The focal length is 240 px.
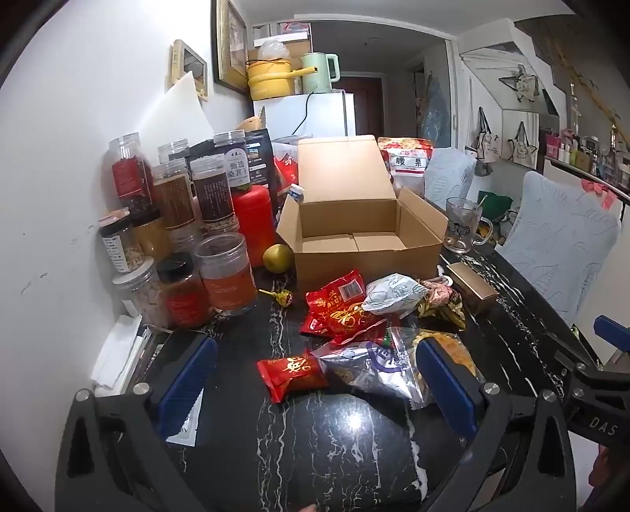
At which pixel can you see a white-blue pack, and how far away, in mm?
(394, 294), 292 mm

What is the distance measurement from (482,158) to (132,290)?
245.9cm

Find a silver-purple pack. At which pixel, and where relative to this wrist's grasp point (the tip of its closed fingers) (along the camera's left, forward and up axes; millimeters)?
[370,362], offset (-60, 103, -66)

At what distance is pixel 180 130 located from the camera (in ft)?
1.509

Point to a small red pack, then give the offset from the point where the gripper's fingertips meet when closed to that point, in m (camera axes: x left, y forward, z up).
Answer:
(291, 372), offset (0.023, 0.110, -0.078)

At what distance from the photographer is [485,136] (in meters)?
1.537

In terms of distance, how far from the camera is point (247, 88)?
995mm

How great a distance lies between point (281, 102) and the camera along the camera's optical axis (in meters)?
0.999

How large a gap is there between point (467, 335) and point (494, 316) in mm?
79

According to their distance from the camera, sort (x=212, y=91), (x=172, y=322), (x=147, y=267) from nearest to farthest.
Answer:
(x=147, y=267) < (x=172, y=322) < (x=212, y=91)

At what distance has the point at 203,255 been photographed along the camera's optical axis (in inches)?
13.48

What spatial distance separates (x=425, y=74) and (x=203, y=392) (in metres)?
3.045

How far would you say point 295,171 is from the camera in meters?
0.678

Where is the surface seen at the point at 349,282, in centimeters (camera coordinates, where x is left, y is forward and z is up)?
(-4.7, 32.0, -2.2)

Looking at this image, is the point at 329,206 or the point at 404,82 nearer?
the point at 329,206

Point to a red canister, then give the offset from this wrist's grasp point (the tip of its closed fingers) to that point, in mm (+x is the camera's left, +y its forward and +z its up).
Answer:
[254,221], offset (110, 307, 120)

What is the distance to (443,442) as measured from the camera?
0.562 ft

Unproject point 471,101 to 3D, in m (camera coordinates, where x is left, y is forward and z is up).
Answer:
(-1.407, 1.437, 1.473)

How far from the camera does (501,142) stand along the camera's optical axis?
1608mm

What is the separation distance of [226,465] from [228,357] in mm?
152

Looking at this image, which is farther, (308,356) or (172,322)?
(172,322)
